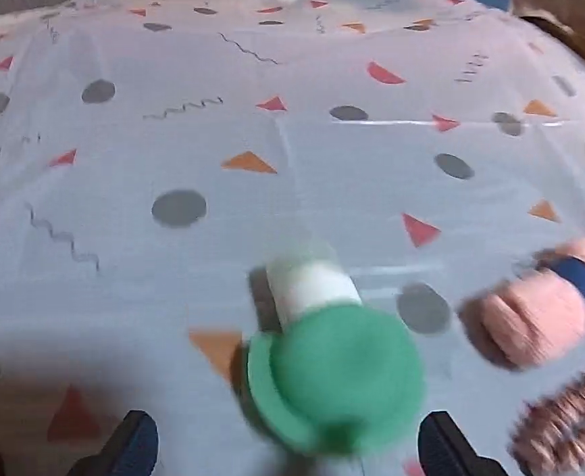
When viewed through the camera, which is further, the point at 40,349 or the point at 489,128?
the point at 489,128

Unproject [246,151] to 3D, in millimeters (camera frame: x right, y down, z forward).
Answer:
(-30, -59, 273)

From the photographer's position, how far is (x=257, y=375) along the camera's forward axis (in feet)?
0.503

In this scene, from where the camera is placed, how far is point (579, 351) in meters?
0.202

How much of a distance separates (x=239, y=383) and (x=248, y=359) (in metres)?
0.016

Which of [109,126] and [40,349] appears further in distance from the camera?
[109,126]

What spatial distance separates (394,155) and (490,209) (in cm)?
7.8

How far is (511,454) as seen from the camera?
158mm

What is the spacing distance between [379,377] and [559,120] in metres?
0.345

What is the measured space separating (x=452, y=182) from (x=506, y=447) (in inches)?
7.24

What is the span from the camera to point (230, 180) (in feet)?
0.817

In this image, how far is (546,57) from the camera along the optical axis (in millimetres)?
411

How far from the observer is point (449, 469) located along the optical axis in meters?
0.081

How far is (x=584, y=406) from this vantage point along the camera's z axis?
164 mm

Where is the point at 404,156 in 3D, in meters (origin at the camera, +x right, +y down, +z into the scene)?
(0.081, -0.061, 0.294)

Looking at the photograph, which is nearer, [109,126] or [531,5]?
[109,126]

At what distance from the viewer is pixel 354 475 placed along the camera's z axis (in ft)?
0.478

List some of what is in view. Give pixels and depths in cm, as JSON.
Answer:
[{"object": "green cap", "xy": [338, 385], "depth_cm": 14.5}]
